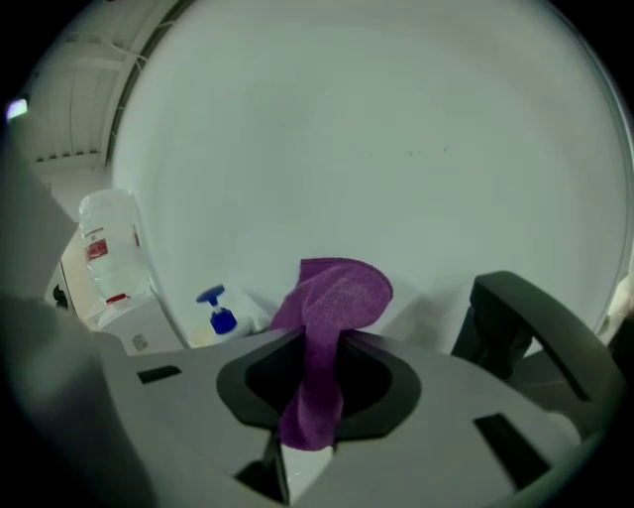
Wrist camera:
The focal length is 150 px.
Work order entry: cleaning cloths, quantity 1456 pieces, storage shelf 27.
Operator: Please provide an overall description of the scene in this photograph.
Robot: A gripper in the foreground holds a purple cloth in front of a broad, plain white surface. To the left are a bottle with a blue pump top and a clear container with red markings. A white ceiling and a bright light are visible in the upper left.
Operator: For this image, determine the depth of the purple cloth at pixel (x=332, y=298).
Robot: 9.5 centimeters
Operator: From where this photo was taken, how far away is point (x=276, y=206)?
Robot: 16.3 centimeters
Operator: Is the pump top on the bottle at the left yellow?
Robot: No, the pump top is blue.
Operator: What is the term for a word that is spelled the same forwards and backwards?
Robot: Such a word is called a palindrome.
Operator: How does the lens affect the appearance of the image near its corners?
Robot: The wide-angle lens leaves dark, curved areas at the corners of the image.
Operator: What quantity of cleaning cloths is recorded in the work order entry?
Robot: The entry records a quantity of 1456 pieces.
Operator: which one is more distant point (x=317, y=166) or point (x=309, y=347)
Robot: point (x=317, y=166)
